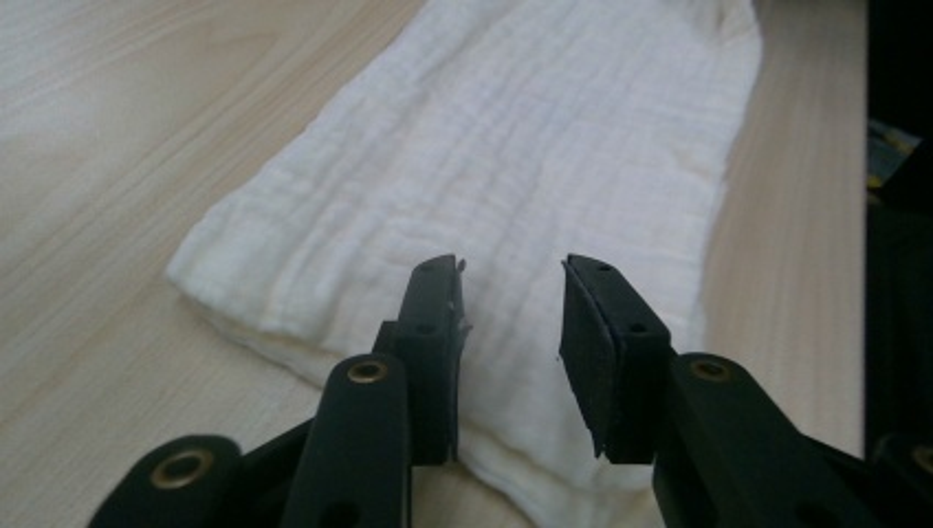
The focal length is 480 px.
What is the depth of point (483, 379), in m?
0.131
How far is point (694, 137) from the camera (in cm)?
20.1
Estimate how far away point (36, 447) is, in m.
0.104
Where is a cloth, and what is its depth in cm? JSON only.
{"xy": [529, 144], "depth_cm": 18.1}
